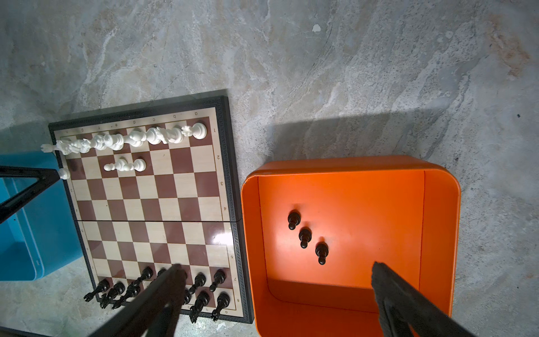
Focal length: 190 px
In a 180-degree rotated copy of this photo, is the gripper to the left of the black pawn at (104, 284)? yes
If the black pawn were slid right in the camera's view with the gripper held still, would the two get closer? yes
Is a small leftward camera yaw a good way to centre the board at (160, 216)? yes
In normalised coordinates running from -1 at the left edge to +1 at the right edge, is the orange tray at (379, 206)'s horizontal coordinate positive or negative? positive
